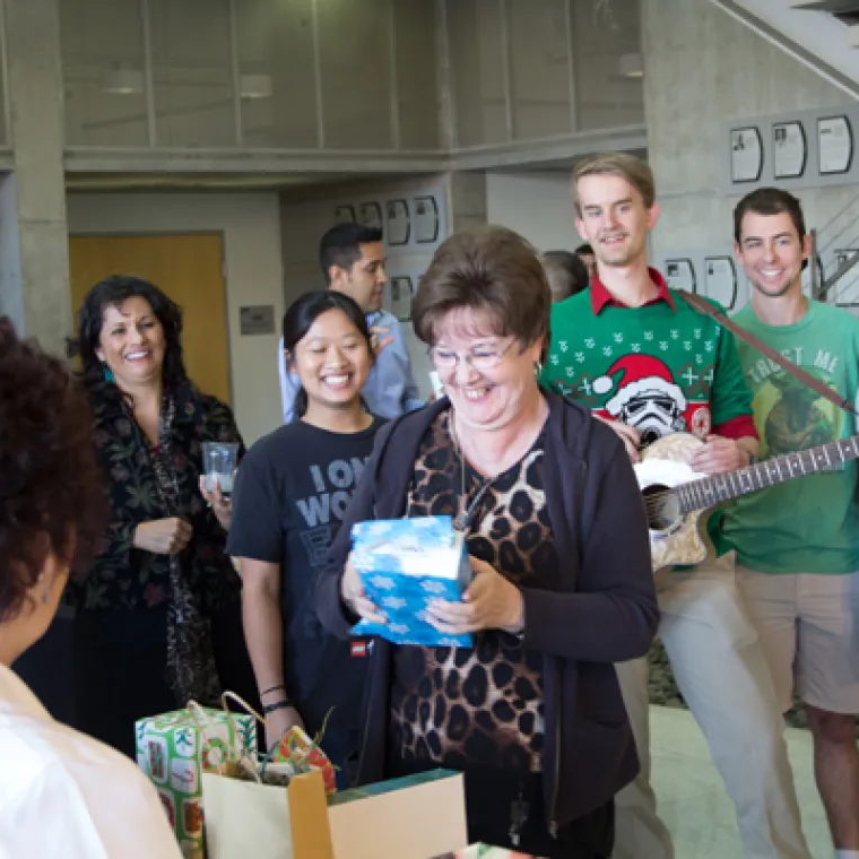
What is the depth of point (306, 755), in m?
2.039
